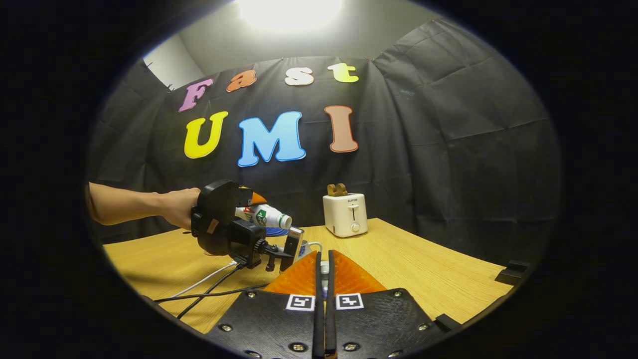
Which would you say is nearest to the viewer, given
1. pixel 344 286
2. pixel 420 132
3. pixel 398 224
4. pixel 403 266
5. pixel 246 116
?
pixel 344 286

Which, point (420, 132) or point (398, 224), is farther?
point (398, 224)

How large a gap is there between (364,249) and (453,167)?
49.0 cm

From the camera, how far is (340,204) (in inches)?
20.70

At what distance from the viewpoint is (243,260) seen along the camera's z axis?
0.624 ft

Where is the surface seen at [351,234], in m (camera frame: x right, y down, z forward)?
(0.106, 0.197, 0.513)

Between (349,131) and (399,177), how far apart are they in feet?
1.27

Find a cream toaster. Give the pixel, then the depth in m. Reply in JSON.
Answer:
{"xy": [345, 214], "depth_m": 0.519}

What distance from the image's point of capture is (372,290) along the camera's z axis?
70 mm

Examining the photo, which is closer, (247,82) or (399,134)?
(399,134)

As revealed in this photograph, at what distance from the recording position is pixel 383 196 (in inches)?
29.84

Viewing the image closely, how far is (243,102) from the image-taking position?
806mm

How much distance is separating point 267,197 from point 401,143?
74.3 cm

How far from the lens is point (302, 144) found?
30.95 inches

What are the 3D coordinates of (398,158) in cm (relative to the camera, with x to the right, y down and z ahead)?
(38.5, -14.4, 71.0)

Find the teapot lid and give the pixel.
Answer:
(324, 269)

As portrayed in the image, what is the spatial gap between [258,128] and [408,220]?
0.93 metres

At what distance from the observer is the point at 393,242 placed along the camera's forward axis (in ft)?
1.31

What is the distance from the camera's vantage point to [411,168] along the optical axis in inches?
25.71
